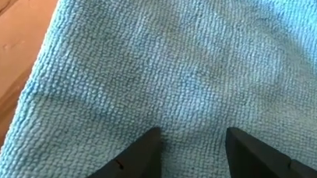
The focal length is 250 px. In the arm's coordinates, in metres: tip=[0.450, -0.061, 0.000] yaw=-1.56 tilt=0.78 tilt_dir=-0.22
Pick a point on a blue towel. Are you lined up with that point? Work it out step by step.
Blue towel: pixel (191, 122)
Going straight down, the gripper lands at: (194, 142)
Gap right in the image ≈ -0.001 m
Gap up in the image ≈ 0.010 m
Image right, in the arm's axes = (cos(yaw), sin(yaw)) = (cos(-1.56), sin(-1.56)) = (0.011, -1.000)
Image up, in the arm's axes = (-sin(yaw), cos(yaw)) = (1.000, 0.011)
Move = gap right × image right + gap up × image up = -0.001 × (0.011, -1.000) + 0.010 × (1.000, 0.011) = (0.010, 0.001) m
New position = tip + move = (0.450, -0.061) + (0.010, 0.001) = (0.460, -0.060) m
Length of the move = √(0.010² + 0.001²) = 0.010 m
Lined up (within 0.02 m)? 0.010 < 0.02, so yes
